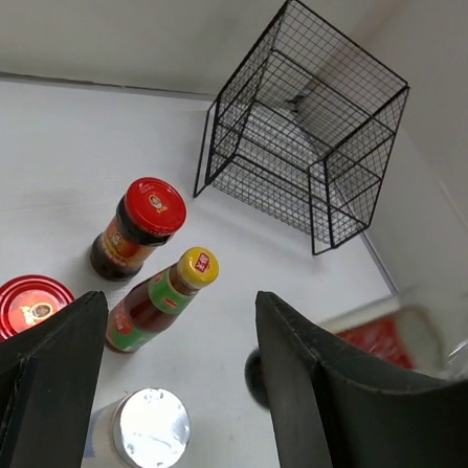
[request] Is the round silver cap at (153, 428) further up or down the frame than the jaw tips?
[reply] down
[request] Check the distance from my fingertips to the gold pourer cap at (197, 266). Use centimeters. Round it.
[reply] 18 cm
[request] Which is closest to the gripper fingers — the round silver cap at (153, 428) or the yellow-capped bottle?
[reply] the round silver cap
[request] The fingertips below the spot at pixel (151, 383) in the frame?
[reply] no
